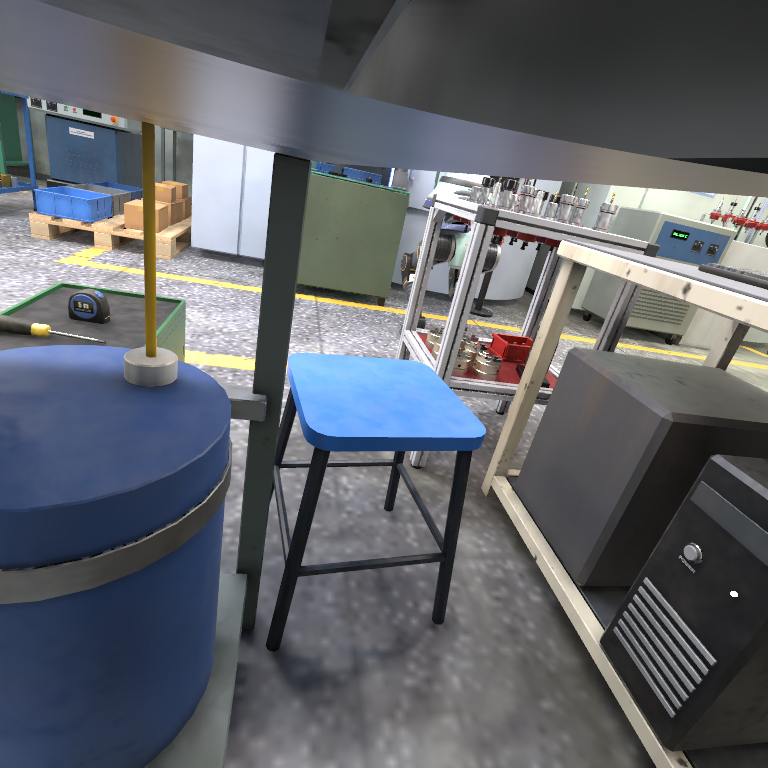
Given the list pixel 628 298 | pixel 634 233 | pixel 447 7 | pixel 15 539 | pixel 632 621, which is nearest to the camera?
pixel 447 7

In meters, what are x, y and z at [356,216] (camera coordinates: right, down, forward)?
(-0.164, -1.002, 2.669)

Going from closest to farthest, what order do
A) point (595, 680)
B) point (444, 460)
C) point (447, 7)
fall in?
point (447, 7) < point (595, 680) < point (444, 460)

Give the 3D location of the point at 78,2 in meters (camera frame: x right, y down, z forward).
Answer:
(-0.135, -0.169, 0.197)

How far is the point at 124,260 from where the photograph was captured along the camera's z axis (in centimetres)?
272.1

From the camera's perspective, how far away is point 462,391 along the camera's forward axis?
1245 mm

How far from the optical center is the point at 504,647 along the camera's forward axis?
861 mm

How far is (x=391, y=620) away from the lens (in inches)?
34.01

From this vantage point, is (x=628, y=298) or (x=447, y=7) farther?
(x=628, y=298)

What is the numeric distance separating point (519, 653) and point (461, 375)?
70.5 centimetres

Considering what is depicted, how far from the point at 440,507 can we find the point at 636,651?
0.55 meters

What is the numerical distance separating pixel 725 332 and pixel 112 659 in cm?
145.8

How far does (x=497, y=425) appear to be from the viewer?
172.2 cm

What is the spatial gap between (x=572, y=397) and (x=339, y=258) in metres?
2.05

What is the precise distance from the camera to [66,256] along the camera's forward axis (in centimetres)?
255.5

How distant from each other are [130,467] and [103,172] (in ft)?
16.73

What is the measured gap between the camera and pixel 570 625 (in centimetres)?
93.9

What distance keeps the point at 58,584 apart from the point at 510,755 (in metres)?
0.71

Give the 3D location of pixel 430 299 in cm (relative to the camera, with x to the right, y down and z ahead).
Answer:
(36.1, -65.6, 346.5)

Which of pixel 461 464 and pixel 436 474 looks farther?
pixel 436 474

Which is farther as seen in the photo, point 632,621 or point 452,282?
point 452,282

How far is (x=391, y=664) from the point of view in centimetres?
78.5

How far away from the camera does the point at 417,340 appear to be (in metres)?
1.50
